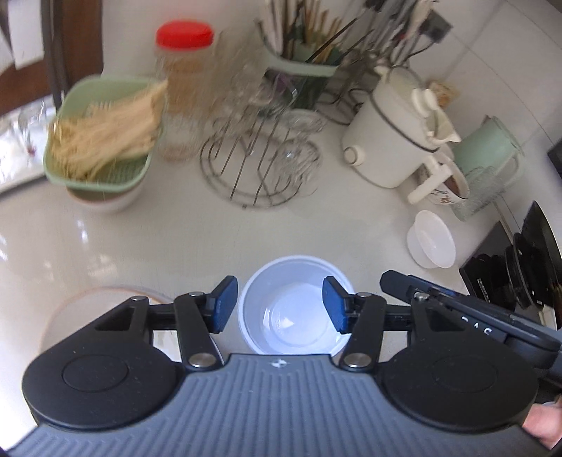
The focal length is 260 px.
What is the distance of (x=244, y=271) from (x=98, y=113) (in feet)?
0.85

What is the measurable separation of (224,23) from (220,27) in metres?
0.01

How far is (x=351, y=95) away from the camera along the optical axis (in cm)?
65.5

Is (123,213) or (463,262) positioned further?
(463,262)

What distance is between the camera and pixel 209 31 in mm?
314

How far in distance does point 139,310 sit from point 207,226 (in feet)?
0.87

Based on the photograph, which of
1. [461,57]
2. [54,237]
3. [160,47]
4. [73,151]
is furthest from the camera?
[461,57]

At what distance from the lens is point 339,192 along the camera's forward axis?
45.7 cm

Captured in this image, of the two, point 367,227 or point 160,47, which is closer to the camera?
point 160,47

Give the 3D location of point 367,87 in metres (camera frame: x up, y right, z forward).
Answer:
(0.368, 0.239, 0.632)

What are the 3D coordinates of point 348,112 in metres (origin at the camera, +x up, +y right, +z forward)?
(0.277, 0.175, 0.623)

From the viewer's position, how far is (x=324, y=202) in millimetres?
432

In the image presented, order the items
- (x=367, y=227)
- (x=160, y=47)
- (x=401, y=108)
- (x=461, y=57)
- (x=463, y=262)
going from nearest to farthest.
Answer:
(x=160, y=47)
(x=401, y=108)
(x=367, y=227)
(x=463, y=262)
(x=461, y=57)

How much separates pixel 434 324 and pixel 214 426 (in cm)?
8.2

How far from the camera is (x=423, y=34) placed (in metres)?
0.54

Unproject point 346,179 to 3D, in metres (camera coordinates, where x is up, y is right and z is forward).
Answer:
(0.077, 0.123, 0.481)

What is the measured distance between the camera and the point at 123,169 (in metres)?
0.23

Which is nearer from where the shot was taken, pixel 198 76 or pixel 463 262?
pixel 198 76

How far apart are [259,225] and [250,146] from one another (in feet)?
0.49

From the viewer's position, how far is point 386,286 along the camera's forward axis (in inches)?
7.55

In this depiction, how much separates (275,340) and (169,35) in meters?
0.43

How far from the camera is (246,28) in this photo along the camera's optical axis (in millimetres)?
385

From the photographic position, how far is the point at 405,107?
1.188ft
